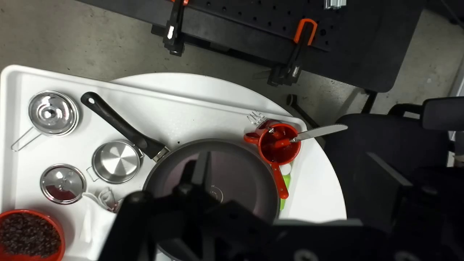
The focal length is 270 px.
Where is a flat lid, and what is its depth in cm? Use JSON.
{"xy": [63, 183], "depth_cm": 60.0}
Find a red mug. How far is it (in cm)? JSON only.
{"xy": [279, 143], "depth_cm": 57.5}
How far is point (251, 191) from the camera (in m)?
0.617
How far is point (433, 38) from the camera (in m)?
1.417
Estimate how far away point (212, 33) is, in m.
0.448
